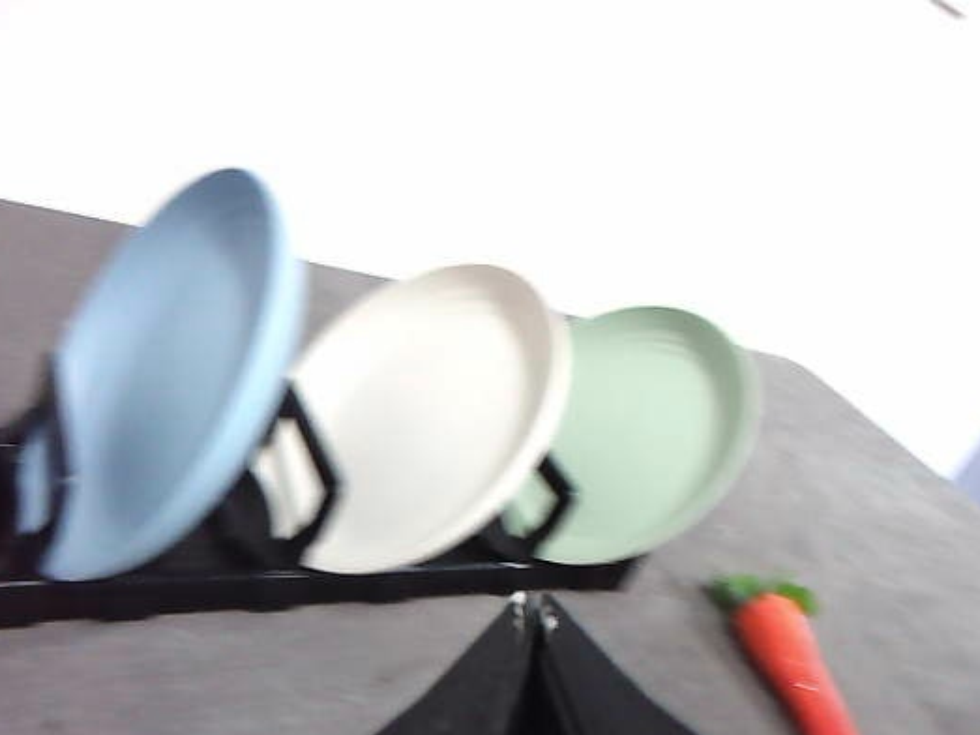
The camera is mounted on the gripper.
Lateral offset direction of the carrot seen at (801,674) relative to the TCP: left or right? right
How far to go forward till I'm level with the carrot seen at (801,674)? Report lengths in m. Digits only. 0.334
